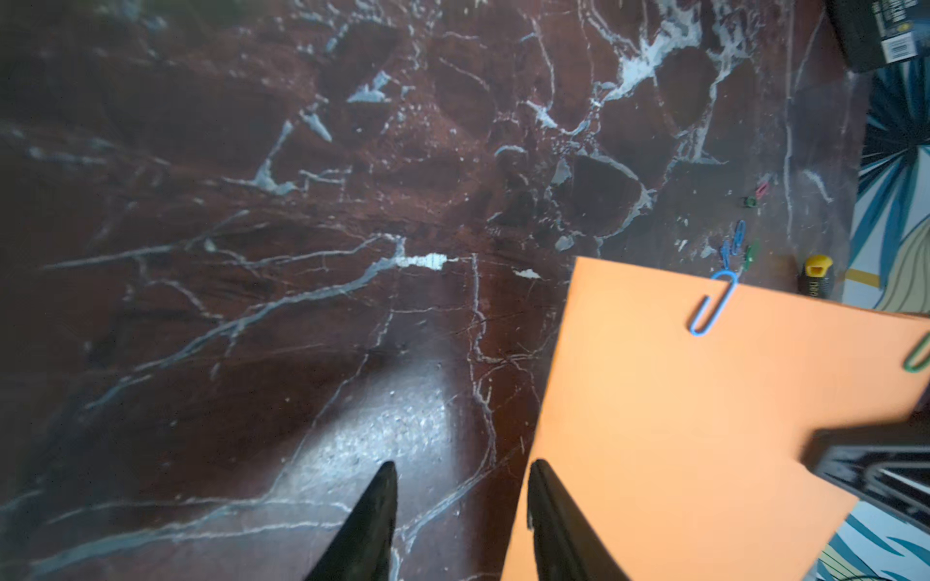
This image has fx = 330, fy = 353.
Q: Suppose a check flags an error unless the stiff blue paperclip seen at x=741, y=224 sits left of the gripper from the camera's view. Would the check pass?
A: No
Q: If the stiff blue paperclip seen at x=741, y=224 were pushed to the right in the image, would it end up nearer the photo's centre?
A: No
